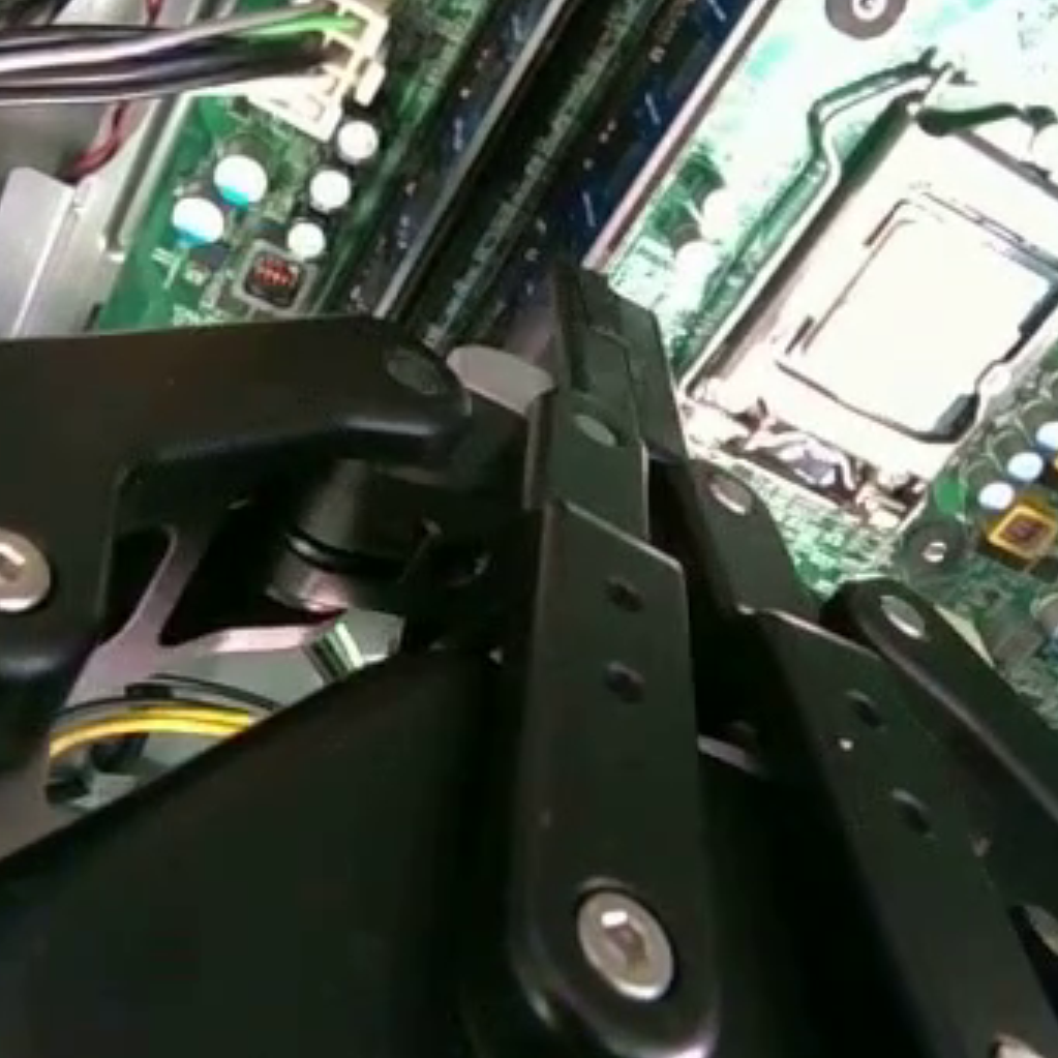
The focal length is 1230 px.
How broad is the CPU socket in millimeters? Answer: 55 mm.
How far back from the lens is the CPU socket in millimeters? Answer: 195 mm.
